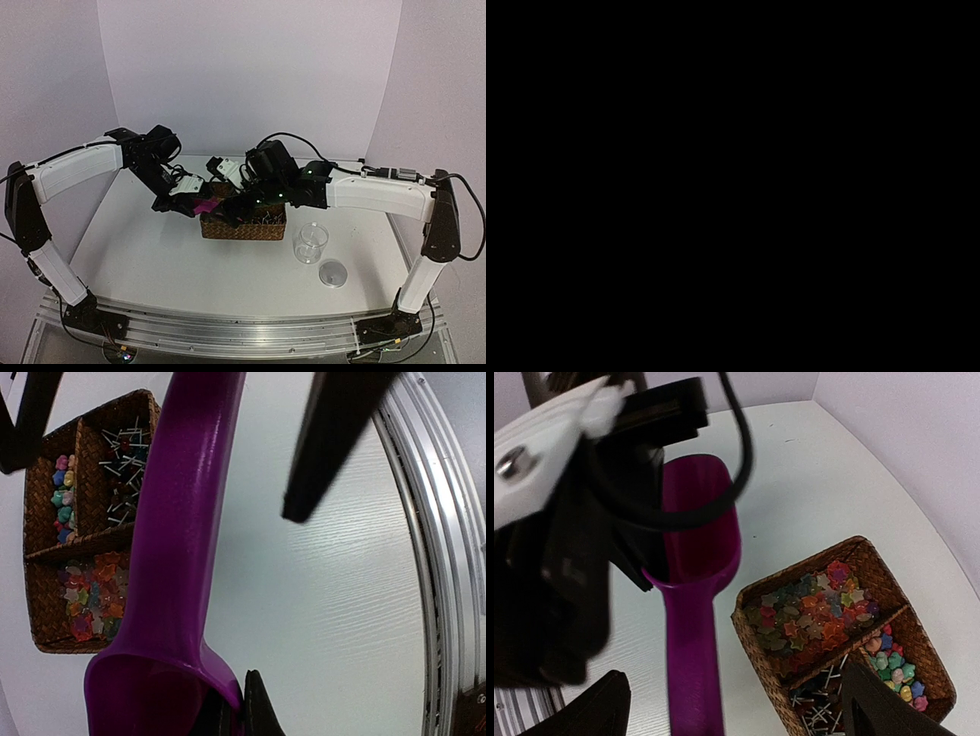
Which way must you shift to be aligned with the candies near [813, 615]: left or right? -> Right
